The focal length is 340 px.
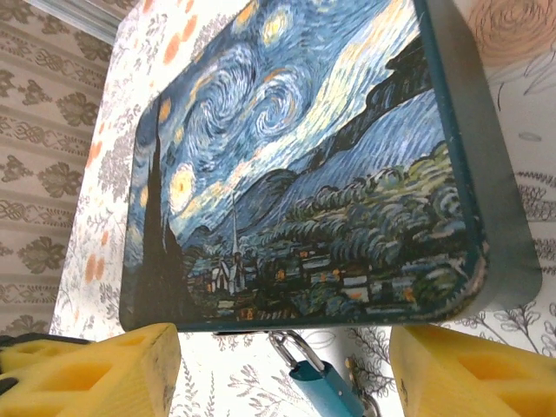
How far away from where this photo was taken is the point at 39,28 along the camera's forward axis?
0.61 metres

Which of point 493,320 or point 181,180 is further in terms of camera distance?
point 181,180

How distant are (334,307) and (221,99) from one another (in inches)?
3.82

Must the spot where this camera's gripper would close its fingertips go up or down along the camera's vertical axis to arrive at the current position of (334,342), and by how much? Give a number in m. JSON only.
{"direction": "down", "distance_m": 0.030}

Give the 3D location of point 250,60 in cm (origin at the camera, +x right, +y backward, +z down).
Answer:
(-1.1, -12.9, -5.7)

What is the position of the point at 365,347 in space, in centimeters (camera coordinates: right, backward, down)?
(3.9, -15.4, 6.4)

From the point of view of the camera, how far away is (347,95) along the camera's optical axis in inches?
3.63

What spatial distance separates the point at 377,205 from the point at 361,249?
1.1cm

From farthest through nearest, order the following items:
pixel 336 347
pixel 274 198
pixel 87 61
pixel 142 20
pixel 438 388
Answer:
1. pixel 87 61
2. pixel 142 20
3. pixel 336 347
4. pixel 274 198
5. pixel 438 388

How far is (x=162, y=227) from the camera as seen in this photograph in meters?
0.16

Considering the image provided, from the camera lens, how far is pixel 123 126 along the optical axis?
0.47 m

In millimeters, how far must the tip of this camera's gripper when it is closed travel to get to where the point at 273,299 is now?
11

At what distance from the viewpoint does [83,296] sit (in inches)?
17.87

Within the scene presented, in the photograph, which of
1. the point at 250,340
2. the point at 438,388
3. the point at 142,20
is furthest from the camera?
the point at 142,20

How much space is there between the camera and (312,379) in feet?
0.45

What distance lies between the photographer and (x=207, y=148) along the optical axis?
0.14 meters

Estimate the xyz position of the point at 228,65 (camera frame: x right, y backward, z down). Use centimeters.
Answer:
(-2.2, -14.1, -6.0)

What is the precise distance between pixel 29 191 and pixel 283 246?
0.68m

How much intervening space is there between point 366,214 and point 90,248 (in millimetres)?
489

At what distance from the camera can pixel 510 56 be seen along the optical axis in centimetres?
13.4

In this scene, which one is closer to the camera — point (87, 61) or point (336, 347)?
point (336, 347)

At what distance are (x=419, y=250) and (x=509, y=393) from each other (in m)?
0.03

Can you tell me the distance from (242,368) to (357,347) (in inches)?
3.36

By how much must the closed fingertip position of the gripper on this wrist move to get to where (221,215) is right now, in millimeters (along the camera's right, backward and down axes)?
(-22, -30, -33)

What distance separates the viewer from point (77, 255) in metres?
0.51

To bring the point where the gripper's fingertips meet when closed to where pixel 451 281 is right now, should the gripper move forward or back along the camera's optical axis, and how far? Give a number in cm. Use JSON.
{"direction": "back", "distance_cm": 2.9}

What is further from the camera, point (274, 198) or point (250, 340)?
point (250, 340)
